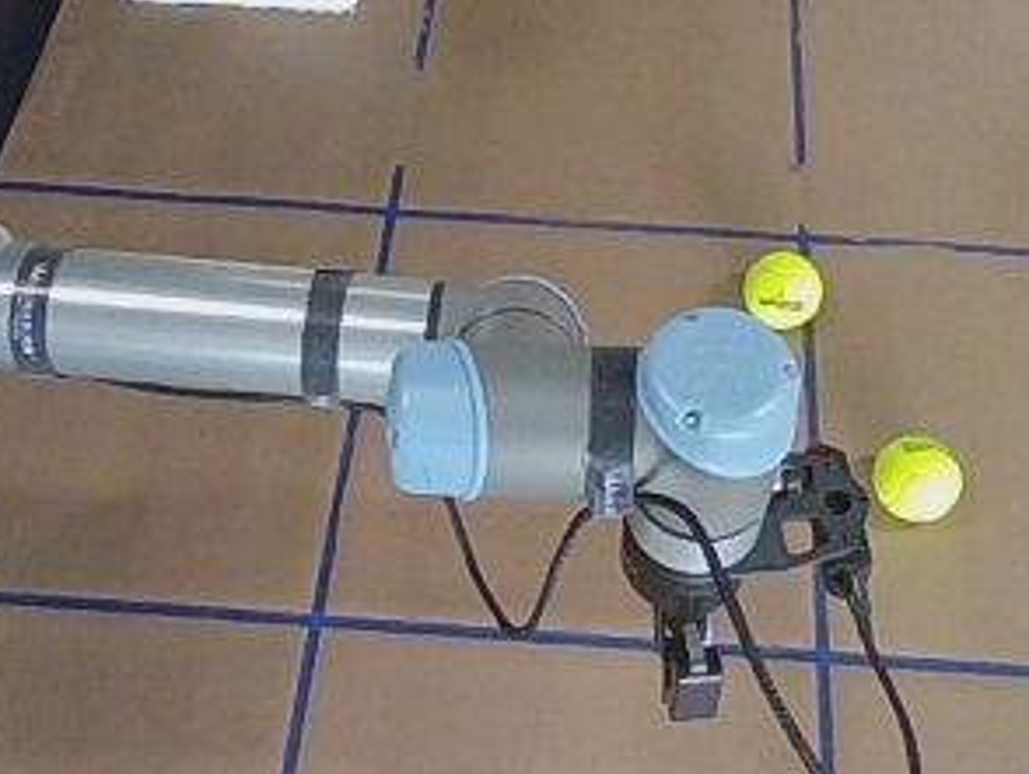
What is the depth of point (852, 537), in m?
0.712
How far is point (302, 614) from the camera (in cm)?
102.6
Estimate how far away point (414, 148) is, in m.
1.302
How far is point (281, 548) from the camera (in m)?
1.058
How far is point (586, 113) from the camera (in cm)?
132.9
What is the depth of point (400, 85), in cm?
135.0
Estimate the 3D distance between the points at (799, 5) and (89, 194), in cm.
77.0
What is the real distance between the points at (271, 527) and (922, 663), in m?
0.532
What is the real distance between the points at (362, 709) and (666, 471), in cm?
49.5
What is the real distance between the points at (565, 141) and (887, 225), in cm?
32.7
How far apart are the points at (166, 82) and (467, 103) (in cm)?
31.7
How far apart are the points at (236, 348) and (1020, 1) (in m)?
1.032
